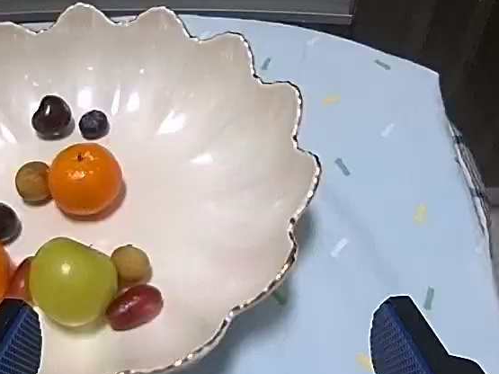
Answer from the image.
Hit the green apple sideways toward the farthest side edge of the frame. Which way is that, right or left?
Right
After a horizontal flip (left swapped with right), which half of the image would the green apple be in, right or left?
Right
